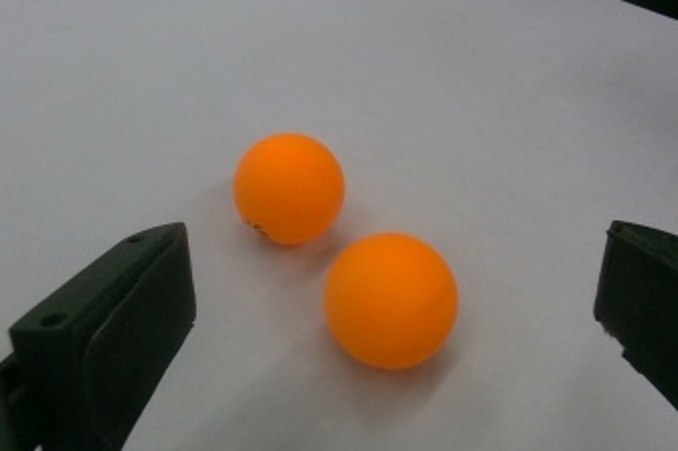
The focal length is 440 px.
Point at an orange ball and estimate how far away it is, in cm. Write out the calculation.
Position in the image: (391, 290)
Edges: (391, 233), (391, 369)
Size in the image = 369 - 233 = 136 px
Physical size ~ 3.8 cm
Depth = focal length * physical size / size in the image = 440 * 3.8 / 136 = 12.3 cm
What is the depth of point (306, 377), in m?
0.136
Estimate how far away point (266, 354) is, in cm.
13.9
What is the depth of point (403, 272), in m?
0.121
